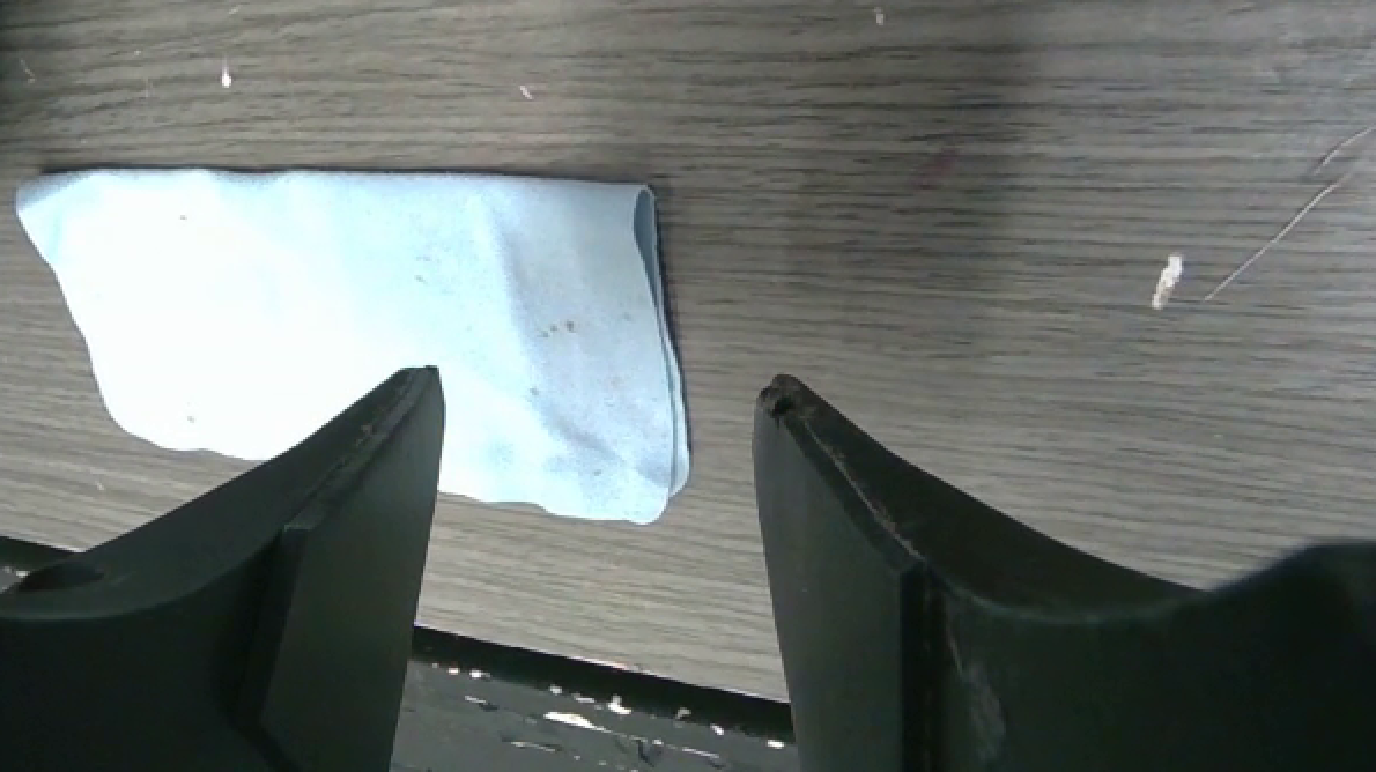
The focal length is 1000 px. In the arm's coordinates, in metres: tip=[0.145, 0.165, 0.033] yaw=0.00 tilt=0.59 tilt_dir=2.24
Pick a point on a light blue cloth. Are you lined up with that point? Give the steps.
Light blue cloth: at (264, 287)
Where the gripper would land: (647, 327)
Offset right in the picture ≈ -0.081 m
Offset up in the picture ≈ -0.007 m, after correcting for the viewing angle (in raw pixels, the point is above the landing spot)
Picture right, in the arm's axes = (cos(yaw), sin(yaw)) = (cos(0.00), sin(0.00)) = (1.000, 0.000)
Picture up, in the arm's axes = (-sin(yaw), cos(yaw)) = (0.000, 1.000)
Move = offset right * picture right + offset up * picture up = -0.081 * (1.000, 0.000) + (-0.007) * (0.000, 1.000) = (-0.081, -0.007) m
Goal = tip + move = (0.145, 0.165) + (-0.081, -0.007) = (0.064, 0.158) m
Length of the move = sqrt((-0.081)^2 + (-0.007)^2) = 0.081 m
Lined up (within 0.02 m)? 0.081 >= 0.02, so no
